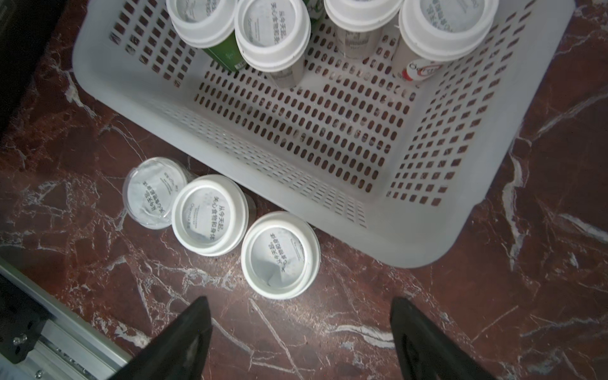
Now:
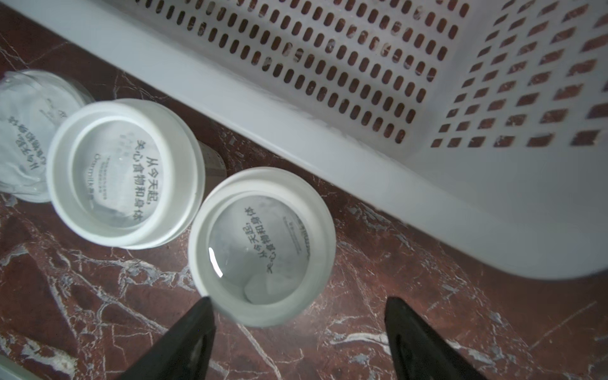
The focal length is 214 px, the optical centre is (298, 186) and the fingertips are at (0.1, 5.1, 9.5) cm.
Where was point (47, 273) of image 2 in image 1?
[136, 276]
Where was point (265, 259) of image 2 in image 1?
[281, 264]
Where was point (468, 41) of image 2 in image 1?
[409, 128]
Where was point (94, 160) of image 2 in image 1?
[191, 206]
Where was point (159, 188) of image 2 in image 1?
[226, 222]
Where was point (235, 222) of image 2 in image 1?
[265, 242]
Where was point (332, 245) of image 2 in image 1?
[318, 256]
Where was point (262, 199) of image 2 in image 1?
[280, 229]
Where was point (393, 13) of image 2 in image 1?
[361, 112]
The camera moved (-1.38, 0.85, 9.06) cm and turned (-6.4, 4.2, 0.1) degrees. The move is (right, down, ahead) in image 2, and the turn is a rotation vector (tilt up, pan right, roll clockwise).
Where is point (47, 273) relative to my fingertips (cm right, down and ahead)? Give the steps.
Match in image 1: (136, 276)
Lens distortion: small
With the camera's turn undone = (136, 276) rotated by (6.4, -4.2, -0.1) degrees = (117, 254)
Shift in x = 117 - 47 = 70 px
Pixels from centre = 117 - 298 = -181 px
Depth = (focal length * move right - pixels from centre * move ahead) / shift = (214 * (-1.38) - (-181) * 9.06) / 70 = (-295.32 - (-1639.86)) / 70 = 1344.54 / 70 = 19.2 cm
Right of the camera ≈ -22.7 cm
Down from the camera ≈ 7.3 cm
From the fingertips = (right, down, depth) - fingertips = (-22.7, 7.3, 19.2) - (0.1, 5.1, 9.5) = (-22.8, 2.2, 9.7) cm
Would the fingertips close on that exact spot? no
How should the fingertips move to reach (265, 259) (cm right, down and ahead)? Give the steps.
Match in image 1: (281, 264)
Lens distortion: small, but non-square pixels can throw off triangulation
Estimated depth ≈ 11.6 cm
Right of the camera ≈ -1.8 cm
Down from the camera ≈ 3.7 cm
From the fingertips = (right, down, depth) - fingertips = (-1.8, 3.7, 11.6) - (0.1, 5.1, 9.5) = (-1.9, -1.4, 2.1) cm
Would the fingertips close on that exact spot? no
